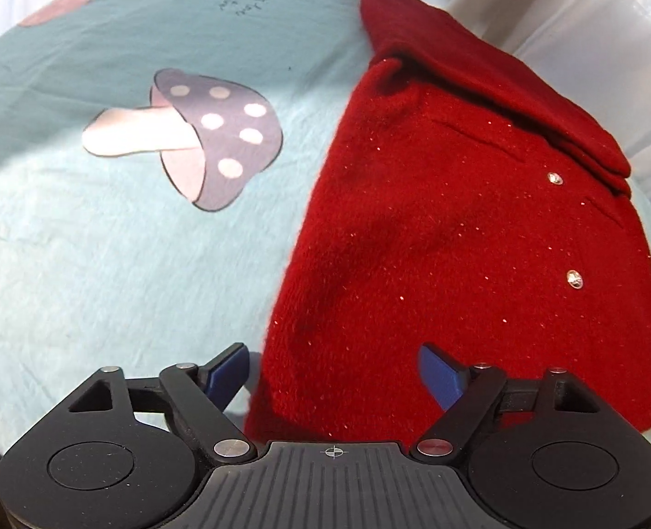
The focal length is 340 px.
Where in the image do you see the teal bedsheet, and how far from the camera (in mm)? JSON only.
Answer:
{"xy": [101, 247], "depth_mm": 172}

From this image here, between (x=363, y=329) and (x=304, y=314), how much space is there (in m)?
0.034

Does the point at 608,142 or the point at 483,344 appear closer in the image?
the point at 483,344

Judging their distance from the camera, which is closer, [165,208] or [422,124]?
[165,208]

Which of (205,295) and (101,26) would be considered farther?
(101,26)

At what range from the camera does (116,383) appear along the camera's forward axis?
8.0 cm

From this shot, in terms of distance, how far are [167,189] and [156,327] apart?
8.7 cm

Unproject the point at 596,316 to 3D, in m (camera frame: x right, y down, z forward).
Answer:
(0.260, 0.051, 0.256)

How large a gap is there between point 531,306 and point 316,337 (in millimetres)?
174

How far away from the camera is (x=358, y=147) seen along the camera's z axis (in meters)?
0.248

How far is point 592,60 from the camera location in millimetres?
390

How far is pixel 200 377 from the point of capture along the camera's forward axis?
9.8cm

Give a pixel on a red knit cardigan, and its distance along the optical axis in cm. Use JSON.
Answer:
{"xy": [464, 260], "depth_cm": 23.4}

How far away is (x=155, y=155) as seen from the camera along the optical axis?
8.11 inches

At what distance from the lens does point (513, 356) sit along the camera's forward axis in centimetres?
21.3

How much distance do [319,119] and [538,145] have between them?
25.9 centimetres

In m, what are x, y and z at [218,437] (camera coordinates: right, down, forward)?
(-0.023, 0.036, 0.064)

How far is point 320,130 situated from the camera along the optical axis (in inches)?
9.97

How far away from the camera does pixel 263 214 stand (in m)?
0.212
